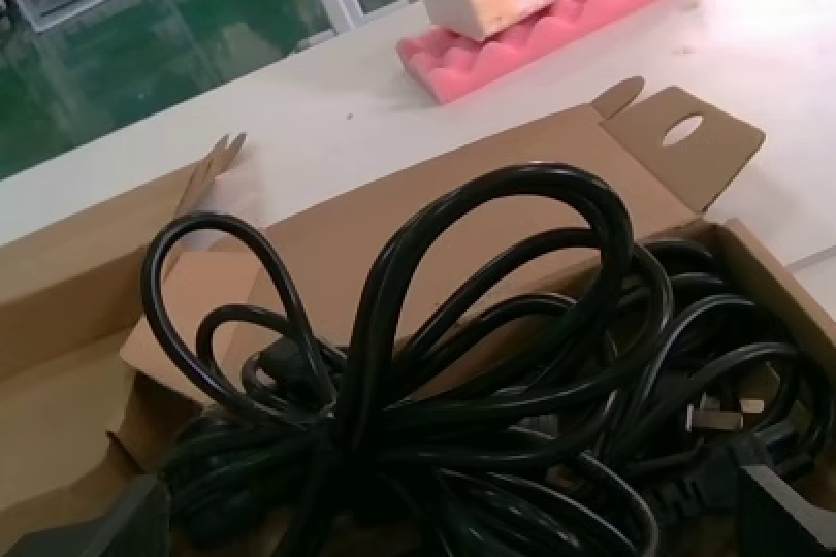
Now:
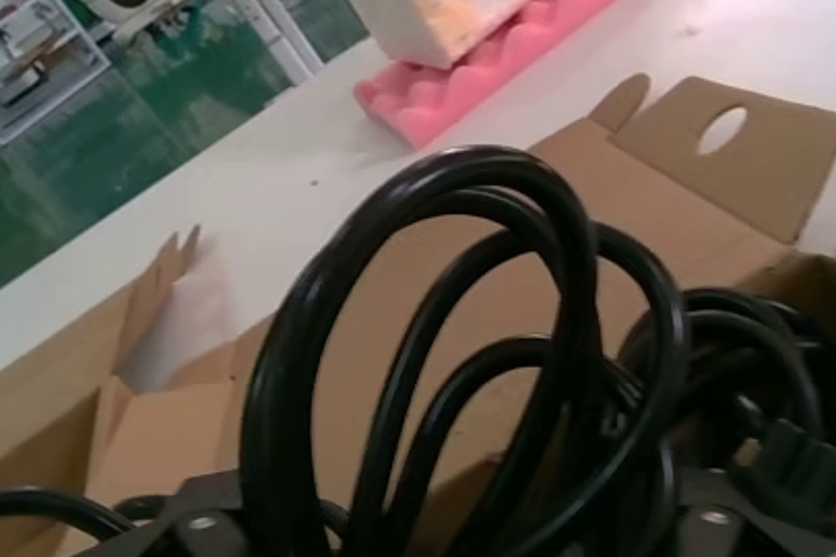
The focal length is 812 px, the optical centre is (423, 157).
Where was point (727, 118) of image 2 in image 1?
[689, 122]
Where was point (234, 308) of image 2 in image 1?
[267, 204]
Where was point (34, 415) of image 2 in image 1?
[96, 254]
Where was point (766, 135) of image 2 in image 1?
[710, 137]
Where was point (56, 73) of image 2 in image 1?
out of view
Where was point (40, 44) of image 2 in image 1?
out of view
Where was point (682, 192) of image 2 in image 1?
[639, 170]
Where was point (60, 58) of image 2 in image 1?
out of view
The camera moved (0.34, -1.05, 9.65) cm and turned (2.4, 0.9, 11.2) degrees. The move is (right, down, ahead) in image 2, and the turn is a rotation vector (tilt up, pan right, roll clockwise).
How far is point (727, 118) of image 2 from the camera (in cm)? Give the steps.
Same point in image 1: (689, 122)
Lens distortion: small
Without the rotation = (689, 122) rotated by (-2.4, -0.9, -11.2) degrees = (666, 107)
Parallax in x = 666 - 727 = -61 px
Pixels from centre = 666 - 423 = 243 px
Depth = (focal length * move right - pixels from centre * move ahead) / parallax = (812 * 0.34 - 243 * 9.65) / (-61) = (276.08 - 2344.95) / (-61) = -2068.87 / (-61) = 33.9 cm
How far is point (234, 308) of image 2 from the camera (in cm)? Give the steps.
Same point in image 1: (267, 204)
Lens distortion: small
Without the rotation = (267, 204) rotated by (-2.4, -0.9, -11.2) degrees = (269, 269)
Parallax in y = 269 - 308 = -39 px
Pixels from centre = 269 - 157 = 112 px
Depth = (focal length * move down - pixels from centre * move ahead) / parallax = (812 * (-1.05) - 112 * 9.65) / (-39) = (-852.6 - 1080.8) / (-39) = -1933.4 / (-39) = 49.6 cm
